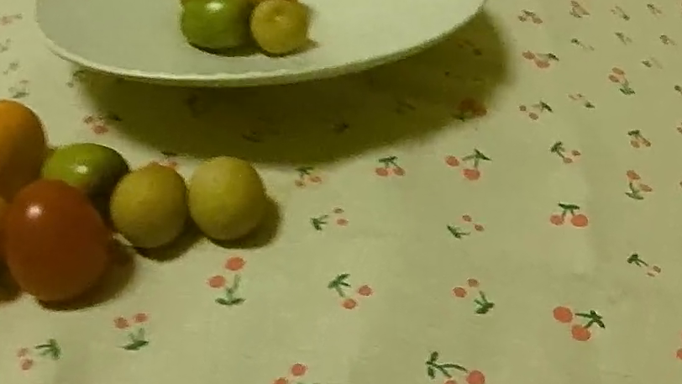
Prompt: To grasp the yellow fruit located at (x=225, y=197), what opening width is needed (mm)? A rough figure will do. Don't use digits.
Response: Twenty-five millimetres

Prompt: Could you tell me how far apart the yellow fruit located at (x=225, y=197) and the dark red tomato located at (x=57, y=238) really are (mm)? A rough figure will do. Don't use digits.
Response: Fifty-four millimetres

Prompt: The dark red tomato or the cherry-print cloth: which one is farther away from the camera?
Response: The cherry-print cloth

